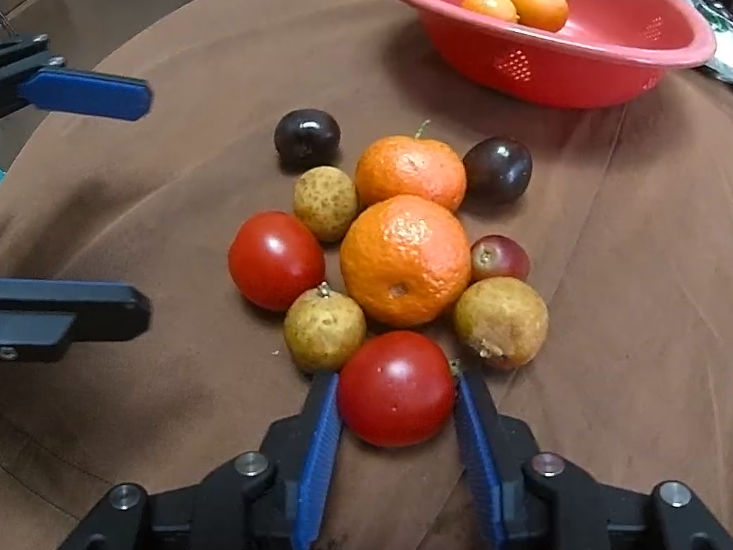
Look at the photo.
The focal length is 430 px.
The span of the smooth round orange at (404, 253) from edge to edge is 4 cm.
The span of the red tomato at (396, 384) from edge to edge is 3 cm.
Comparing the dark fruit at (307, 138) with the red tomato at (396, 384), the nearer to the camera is the red tomato.
